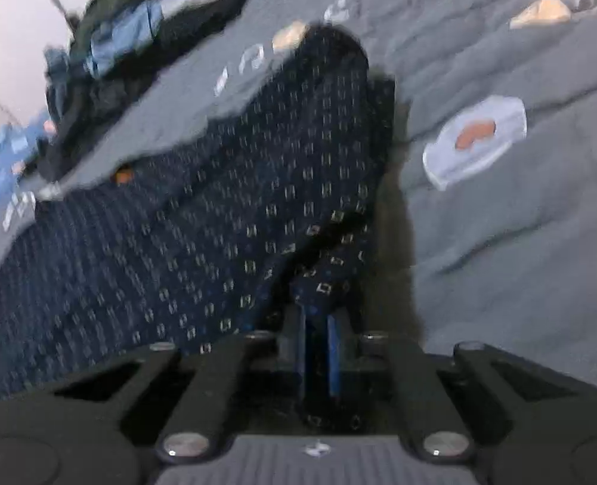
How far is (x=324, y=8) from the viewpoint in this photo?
0.55m

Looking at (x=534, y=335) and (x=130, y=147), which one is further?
(x=130, y=147)

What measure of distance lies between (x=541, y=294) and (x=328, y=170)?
0.11 meters

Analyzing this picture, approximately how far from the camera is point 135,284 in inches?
9.74

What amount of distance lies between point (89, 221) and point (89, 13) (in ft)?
3.18

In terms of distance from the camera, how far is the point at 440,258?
0.649ft

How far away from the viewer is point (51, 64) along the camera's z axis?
35.70 inches

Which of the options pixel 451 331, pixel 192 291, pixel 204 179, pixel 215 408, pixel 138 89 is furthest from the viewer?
pixel 138 89

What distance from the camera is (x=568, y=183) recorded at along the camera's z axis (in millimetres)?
176

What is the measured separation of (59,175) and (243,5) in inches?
21.63

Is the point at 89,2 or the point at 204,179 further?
the point at 89,2

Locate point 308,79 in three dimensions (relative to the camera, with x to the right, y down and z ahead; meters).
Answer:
(0.006, -0.115, 0.298)

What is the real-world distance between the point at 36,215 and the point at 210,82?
0.30 metres

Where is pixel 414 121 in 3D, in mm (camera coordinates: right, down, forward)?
(76, -79, 280)

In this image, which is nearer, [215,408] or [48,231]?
[215,408]

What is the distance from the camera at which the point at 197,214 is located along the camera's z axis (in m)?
0.26

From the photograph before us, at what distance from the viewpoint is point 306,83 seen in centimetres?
29.6

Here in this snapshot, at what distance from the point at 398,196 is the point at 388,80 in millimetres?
99

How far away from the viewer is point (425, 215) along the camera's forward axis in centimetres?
21.9

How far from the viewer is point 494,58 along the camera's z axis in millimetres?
269

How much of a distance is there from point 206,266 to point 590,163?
0.19 m

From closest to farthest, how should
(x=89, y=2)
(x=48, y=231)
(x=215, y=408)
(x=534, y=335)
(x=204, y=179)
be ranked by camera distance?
(x=215, y=408) < (x=534, y=335) < (x=204, y=179) < (x=48, y=231) < (x=89, y=2)

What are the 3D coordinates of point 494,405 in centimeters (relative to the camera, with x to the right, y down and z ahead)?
(3.3, 2.8, 6.6)
